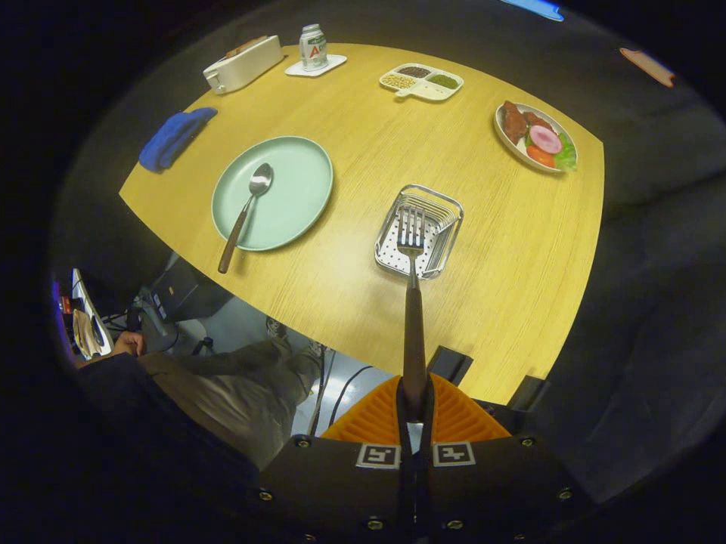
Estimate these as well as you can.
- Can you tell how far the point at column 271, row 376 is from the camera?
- About 57.9 cm.
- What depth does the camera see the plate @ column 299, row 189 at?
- About 35.7 cm.
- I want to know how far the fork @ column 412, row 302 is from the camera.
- About 17.0 cm.
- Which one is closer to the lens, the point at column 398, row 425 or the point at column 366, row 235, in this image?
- The point at column 398, row 425.
